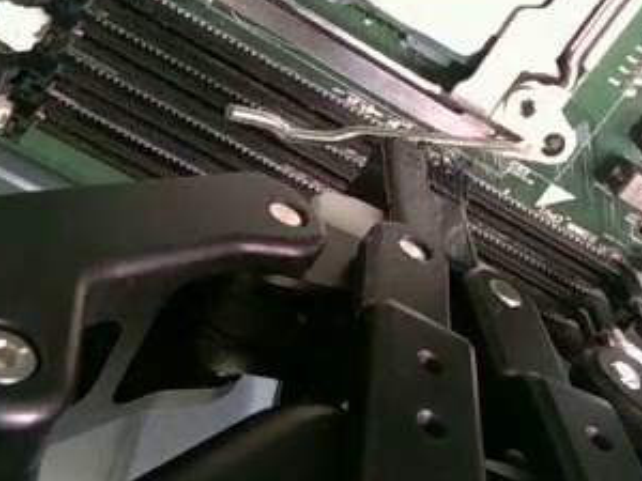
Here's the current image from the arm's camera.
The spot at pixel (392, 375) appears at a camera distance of 9 centimetres.
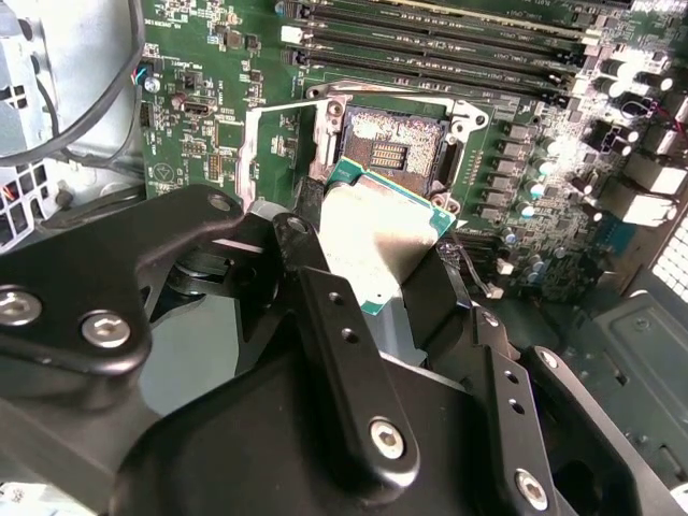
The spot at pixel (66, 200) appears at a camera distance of 28 centimetres.
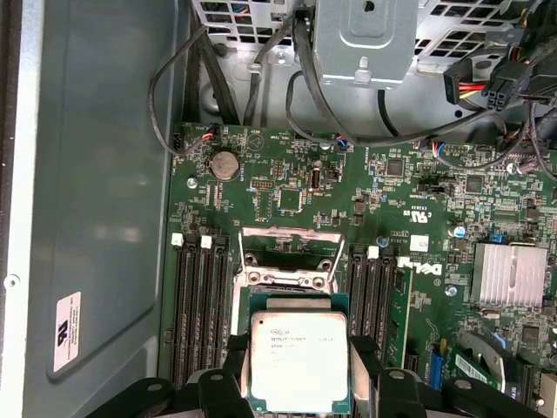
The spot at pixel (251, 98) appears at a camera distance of 26 centimetres.
